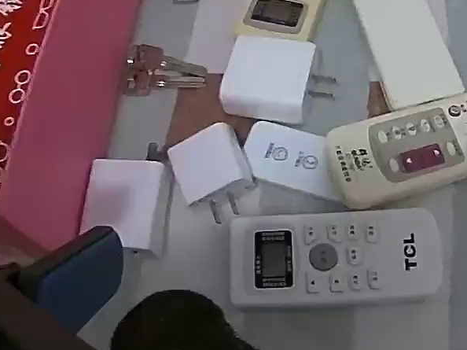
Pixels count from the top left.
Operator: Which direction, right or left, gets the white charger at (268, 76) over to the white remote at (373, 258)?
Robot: right
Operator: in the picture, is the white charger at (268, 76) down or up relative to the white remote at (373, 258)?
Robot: up
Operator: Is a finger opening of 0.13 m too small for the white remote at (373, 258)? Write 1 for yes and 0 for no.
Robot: 0
